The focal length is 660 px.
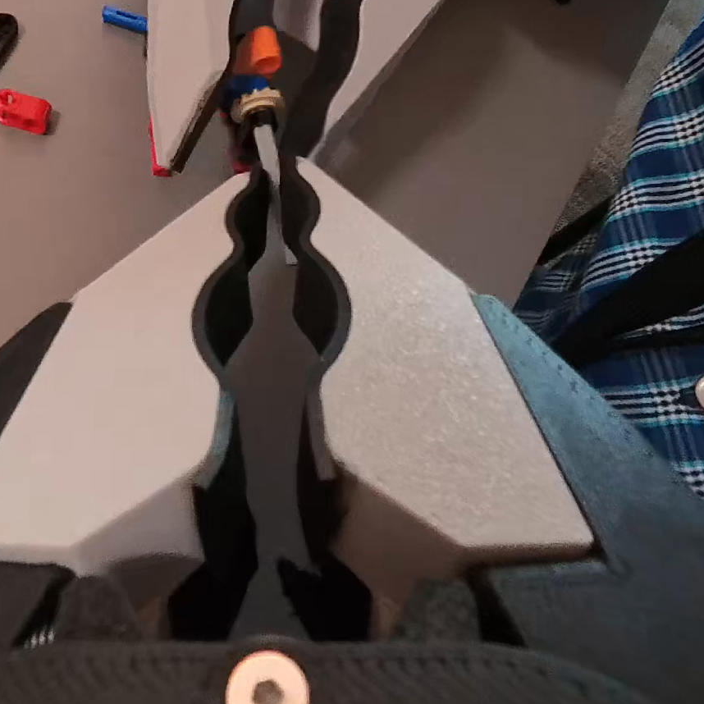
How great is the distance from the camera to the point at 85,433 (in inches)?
2.92

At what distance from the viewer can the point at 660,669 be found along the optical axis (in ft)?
0.208

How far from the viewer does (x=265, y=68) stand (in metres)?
0.139

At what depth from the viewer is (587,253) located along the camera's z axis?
0.778 ft

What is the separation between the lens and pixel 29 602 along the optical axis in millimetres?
61

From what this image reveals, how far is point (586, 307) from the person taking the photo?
0.202 meters

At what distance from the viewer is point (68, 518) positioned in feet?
0.218

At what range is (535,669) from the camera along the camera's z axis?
0.190ft

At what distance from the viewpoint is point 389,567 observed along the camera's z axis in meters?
0.074
